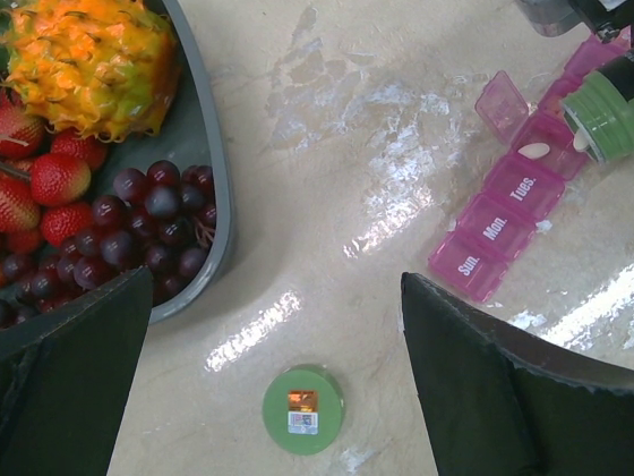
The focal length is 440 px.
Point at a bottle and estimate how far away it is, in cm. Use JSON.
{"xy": [610, 110], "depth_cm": 20.7}
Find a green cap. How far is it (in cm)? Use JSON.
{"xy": [303, 408], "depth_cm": 26.4}
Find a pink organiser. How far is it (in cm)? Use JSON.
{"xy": [522, 189], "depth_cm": 25.5}
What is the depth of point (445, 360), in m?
0.105
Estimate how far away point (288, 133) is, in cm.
32.3
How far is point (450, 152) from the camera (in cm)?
29.2
